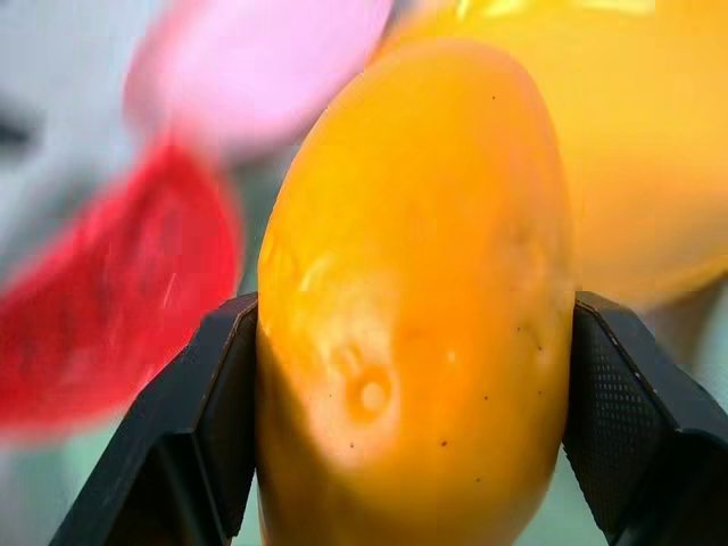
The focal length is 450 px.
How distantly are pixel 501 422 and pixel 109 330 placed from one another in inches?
6.94

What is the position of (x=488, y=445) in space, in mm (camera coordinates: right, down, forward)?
(19, 25, 64)

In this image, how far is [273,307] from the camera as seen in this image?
0.073 metres

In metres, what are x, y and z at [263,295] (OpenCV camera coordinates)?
(-0.016, 0.004, 0.076)

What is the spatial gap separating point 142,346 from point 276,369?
153 mm

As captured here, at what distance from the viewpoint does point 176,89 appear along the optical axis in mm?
327

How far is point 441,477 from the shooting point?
6.2cm

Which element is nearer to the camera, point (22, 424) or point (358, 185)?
point (358, 185)

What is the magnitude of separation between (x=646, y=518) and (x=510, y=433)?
2.1 centimetres

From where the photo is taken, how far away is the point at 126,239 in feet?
0.591

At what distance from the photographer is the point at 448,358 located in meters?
0.063

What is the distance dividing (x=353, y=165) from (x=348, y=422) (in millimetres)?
39

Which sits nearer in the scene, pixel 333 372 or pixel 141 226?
pixel 333 372

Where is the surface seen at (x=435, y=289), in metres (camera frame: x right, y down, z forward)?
(0.011, 0.002, 0.064)

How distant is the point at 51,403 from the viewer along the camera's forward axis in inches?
7.42

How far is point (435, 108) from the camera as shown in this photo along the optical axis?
0.241 ft

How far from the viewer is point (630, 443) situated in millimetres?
62

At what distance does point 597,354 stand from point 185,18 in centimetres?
38.6

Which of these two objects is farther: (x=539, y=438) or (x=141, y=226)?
(x=141, y=226)

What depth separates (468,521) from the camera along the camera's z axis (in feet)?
0.211

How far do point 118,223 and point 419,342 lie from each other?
0.158 m
